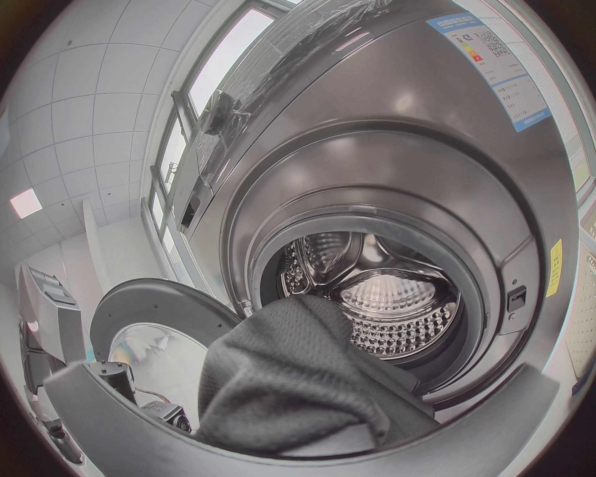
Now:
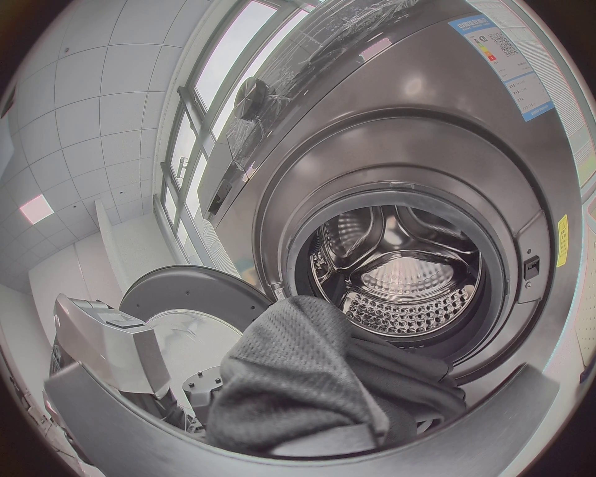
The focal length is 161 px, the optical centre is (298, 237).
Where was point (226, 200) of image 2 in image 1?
[196, 214]
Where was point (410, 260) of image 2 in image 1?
[391, 277]
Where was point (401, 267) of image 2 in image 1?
[382, 284]
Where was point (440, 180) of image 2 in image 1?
[409, 204]
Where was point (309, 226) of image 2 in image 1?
[270, 248]
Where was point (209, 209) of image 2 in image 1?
[182, 221]
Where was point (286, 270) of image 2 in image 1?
[252, 289]
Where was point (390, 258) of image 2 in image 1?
[370, 275]
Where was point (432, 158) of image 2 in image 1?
[400, 178]
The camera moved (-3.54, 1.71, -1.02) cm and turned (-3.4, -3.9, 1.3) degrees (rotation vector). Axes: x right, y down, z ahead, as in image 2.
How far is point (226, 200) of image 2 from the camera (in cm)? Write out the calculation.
Same point in image 1: (196, 214)
Lens distortion: too large to triangulate
Depth ≈ 29.2 cm
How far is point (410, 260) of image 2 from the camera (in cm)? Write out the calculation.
Same point in image 1: (391, 277)
Lens distortion: too large to triangulate
Depth ≈ 40.8 cm
